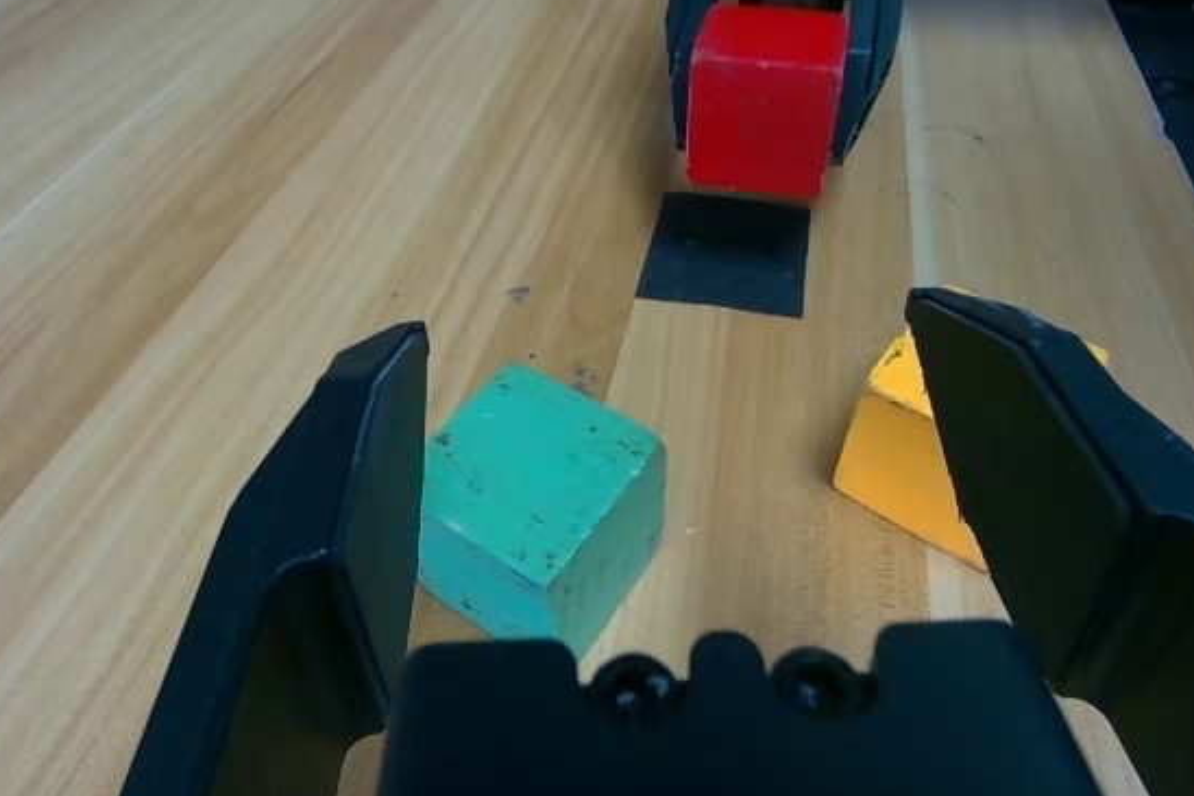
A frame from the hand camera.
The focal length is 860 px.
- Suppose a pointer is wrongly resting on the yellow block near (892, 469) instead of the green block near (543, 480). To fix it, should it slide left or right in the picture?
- left
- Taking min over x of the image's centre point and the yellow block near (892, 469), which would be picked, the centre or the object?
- the centre
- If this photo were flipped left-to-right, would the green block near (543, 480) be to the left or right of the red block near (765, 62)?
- right
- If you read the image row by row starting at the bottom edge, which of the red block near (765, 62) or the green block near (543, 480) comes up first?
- the green block
